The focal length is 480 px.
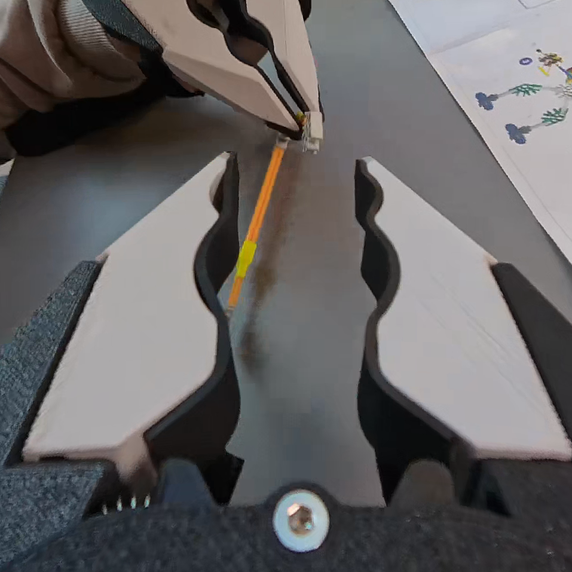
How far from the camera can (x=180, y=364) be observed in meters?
0.077

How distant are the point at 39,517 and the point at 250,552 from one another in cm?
2.6

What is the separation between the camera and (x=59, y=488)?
0.064 meters

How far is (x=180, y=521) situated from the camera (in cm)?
5.7

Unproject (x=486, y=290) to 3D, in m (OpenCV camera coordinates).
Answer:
(0.037, 0.000, 0.088)

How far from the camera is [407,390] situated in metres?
0.073

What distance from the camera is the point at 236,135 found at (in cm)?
30.7

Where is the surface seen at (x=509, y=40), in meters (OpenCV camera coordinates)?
(0.136, -0.150, 0.267)

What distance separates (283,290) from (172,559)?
179 millimetres

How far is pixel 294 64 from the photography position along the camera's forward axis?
17.2cm

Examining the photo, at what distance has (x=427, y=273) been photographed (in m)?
0.092

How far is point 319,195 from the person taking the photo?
25.4 centimetres

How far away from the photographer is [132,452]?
68 mm

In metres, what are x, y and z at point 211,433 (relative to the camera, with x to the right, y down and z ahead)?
(-0.011, 0.021, 0.077)
